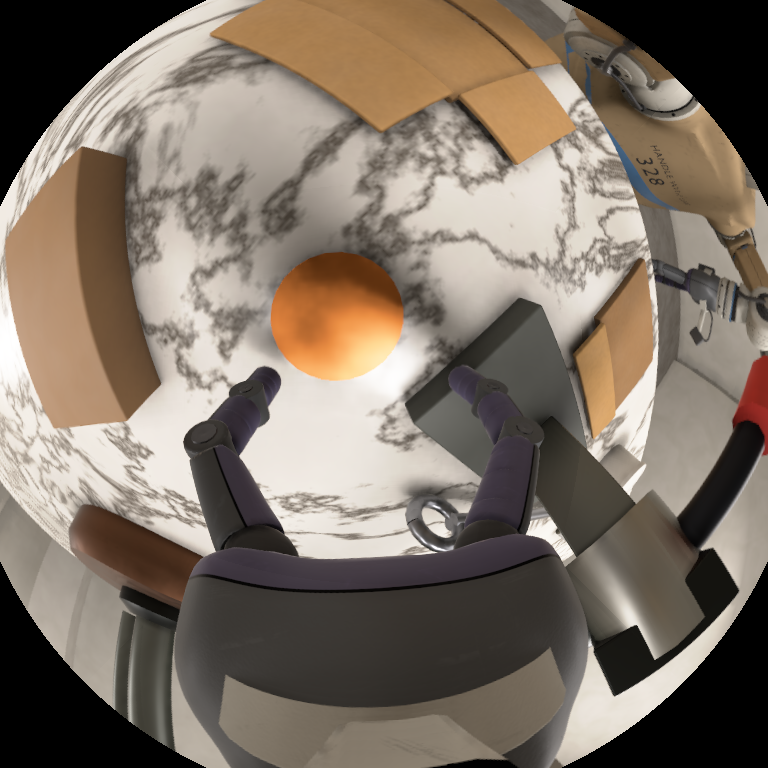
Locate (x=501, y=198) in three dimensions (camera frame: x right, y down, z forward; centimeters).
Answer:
(7.9, -12.4, 12.6)

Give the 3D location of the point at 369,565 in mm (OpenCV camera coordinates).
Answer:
(-3, 33, 39)

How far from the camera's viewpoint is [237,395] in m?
0.100

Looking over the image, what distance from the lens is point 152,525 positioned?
222mm

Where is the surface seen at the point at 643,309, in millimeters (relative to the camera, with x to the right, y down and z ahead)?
(312, -90, 182)

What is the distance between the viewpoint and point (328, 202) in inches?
4.56

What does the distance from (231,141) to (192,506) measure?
1.105 feet

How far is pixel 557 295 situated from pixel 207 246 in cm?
25.5

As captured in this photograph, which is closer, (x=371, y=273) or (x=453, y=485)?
(x=371, y=273)

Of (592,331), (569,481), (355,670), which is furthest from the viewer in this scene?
(592,331)

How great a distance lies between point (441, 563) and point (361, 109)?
0.187 m

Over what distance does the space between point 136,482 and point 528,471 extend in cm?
36.6

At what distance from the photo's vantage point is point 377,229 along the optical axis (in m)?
0.129

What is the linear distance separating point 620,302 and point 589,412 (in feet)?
0.428

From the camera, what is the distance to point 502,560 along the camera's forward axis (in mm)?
36

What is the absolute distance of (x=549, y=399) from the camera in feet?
0.605

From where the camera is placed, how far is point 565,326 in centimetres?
18.4

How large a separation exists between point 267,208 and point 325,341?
87 mm

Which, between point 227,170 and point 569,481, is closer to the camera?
point 227,170

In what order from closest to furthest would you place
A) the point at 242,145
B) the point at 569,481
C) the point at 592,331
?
1. the point at 242,145
2. the point at 569,481
3. the point at 592,331

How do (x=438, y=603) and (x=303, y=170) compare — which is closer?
(x=438, y=603)

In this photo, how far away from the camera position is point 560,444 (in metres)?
0.172

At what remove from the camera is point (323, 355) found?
13.4 cm
